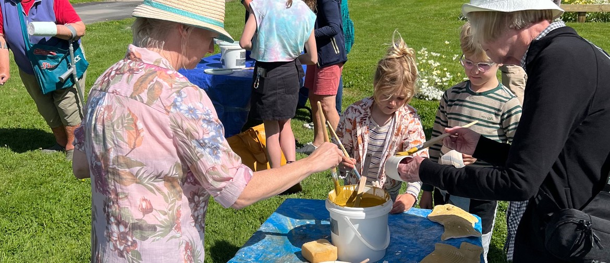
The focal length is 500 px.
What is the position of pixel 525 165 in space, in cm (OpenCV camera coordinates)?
(63, 10, 142)

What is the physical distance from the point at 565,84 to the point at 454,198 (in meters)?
1.56

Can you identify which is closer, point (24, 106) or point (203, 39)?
point (203, 39)

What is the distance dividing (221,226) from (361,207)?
189 cm

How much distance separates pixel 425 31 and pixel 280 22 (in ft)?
31.6

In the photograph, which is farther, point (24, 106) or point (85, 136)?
point (24, 106)

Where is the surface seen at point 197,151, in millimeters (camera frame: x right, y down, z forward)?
(-308, 58, 1430)

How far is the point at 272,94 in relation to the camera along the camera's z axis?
412cm

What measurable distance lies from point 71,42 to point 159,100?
11.7 ft

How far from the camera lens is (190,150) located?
1.43 m

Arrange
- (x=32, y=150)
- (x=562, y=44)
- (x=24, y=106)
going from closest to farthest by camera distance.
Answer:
1. (x=562, y=44)
2. (x=32, y=150)
3. (x=24, y=106)

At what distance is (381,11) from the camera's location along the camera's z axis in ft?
56.5

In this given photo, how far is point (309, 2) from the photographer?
4.43m

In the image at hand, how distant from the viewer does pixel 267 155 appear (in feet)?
14.0

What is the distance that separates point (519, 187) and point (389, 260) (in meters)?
0.68

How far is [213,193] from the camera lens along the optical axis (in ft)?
4.92

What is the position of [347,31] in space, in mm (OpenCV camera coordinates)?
(481, -1136, 5633)

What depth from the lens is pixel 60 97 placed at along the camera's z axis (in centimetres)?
476

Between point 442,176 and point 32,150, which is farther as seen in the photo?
point 32,150

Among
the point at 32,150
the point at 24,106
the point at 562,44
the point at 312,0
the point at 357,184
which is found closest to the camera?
the point at 562,44

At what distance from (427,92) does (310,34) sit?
3.08 meters

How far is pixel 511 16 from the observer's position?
4.92 feet

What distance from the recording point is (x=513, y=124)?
8.73 ft
